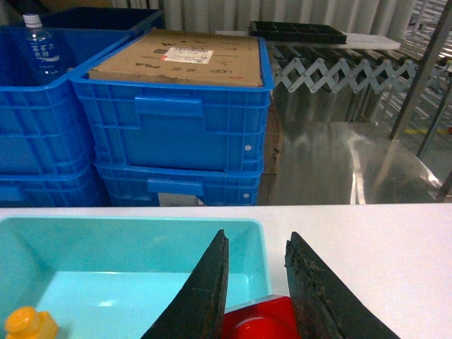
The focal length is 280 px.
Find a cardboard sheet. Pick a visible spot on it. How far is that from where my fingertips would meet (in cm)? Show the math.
Where the fingertips would meet: pixel (255, 240), depth ~ 10.1 cm
Cardboard sheet: pixel (179, 56), depth ~ 60.3 cm
Ahead = object depth - fingertip depth = 60.3 - 10.1 = 50.2 cm
Right of the fingertips ~ -11.7 cm
Down from the fingertips ~ -27.9 cm
Total distance = sqrt(ahead**2 + right**2 + down**2) = sqrt(50.2**2 + (-11.7)**2 + (-27.9)**2) = 58.6 cm
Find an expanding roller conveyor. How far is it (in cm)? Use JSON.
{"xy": [339, 70], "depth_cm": 120.9}
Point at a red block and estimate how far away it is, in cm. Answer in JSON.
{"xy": [261, 320], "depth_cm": 8.8}
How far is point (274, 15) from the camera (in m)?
1.575
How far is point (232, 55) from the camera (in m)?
0.632
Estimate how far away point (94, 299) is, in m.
0.368
